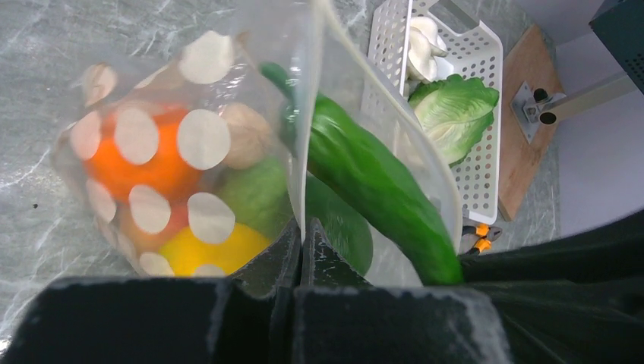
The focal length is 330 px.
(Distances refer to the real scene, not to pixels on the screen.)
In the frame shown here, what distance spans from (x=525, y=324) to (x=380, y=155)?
3.49 inches

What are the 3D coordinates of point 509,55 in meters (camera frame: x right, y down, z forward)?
(0.390, -0.266, 0.673)

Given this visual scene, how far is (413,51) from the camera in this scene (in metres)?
0.42

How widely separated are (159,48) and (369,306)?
34.8 centimetres

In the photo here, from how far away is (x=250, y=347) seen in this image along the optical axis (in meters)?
0.05

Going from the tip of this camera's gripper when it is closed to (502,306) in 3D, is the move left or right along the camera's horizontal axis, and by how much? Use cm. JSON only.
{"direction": "right", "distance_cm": 8.1}

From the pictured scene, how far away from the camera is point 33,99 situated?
0.833 ft

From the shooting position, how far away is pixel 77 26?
27.4 cm

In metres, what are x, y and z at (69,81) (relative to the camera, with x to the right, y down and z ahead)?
(-0.208, -0.085, 0.268)

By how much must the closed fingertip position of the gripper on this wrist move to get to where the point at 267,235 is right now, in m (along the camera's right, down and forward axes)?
(-0.022, 0.009, 0.020)

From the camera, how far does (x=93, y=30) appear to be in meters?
0.28

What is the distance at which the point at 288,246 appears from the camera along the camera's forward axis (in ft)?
0.34

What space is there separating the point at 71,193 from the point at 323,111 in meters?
0.25

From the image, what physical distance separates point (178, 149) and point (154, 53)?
0.19m

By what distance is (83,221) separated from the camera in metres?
0.26

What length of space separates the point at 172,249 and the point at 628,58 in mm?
454

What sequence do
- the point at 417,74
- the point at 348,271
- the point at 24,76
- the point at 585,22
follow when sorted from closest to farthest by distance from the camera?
1. the point at 348,271
2. the point at 24,76
3. the point at 417,74
4. the point at 585,22

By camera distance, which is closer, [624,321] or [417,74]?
[624,321]

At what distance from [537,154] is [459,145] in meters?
0.40

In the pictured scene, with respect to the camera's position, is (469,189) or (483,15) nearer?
(469,189)

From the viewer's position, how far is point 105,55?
0.930 feet

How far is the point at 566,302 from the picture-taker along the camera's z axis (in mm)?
119

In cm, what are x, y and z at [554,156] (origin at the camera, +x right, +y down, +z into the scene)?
(56.1, -6.6, 77.9)

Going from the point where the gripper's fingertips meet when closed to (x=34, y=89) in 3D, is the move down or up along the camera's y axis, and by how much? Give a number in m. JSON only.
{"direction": "up", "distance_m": 0.092}

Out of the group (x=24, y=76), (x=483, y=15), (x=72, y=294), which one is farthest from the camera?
(x=483, y=15)

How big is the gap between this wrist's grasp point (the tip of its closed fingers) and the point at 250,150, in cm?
4.6

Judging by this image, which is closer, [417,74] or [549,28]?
[417,74]
